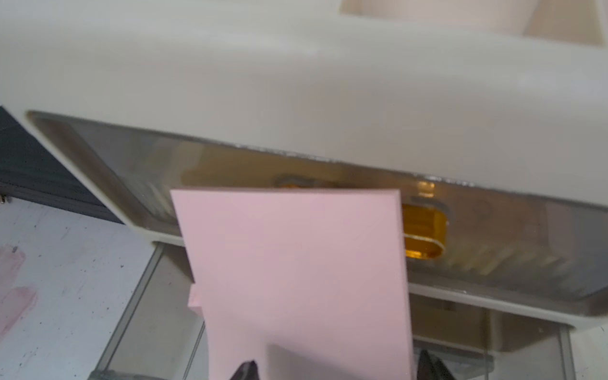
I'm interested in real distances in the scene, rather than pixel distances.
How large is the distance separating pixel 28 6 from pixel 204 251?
0.069m

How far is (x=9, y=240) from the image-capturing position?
34.3cm

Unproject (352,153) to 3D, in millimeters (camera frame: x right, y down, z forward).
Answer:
(12, -8, 74)

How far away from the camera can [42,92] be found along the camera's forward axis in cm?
8.6

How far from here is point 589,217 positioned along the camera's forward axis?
0.235 ft

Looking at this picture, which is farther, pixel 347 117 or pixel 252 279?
pixel 252 279

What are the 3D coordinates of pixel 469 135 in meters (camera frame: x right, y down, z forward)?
(0.033, -0.010, 0.061)

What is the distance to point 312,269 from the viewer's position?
92 mm

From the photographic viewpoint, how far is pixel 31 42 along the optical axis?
7.3 centimetres

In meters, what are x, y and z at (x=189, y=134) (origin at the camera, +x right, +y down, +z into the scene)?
(-0.028, -0.013, 0.085)

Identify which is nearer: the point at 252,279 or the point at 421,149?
the point at 421,149

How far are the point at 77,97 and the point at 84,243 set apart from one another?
30.3 cm

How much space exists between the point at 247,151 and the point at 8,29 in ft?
0.170

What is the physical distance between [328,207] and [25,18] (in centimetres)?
7.2

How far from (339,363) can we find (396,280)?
33 mm

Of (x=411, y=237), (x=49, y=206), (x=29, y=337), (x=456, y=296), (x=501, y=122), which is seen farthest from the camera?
(x=49, y=206)

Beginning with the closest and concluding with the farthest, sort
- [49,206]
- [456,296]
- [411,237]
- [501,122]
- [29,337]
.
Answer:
[501,122] < [411,237] < [456,296] < [29,337] < [49,206]

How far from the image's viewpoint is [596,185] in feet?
0.204

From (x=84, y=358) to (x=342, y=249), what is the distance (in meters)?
0.291

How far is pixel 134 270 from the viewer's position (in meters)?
0.316

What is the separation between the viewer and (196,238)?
10.9cm

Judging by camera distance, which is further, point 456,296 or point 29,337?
point 29,337

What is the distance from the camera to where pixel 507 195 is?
73 mm
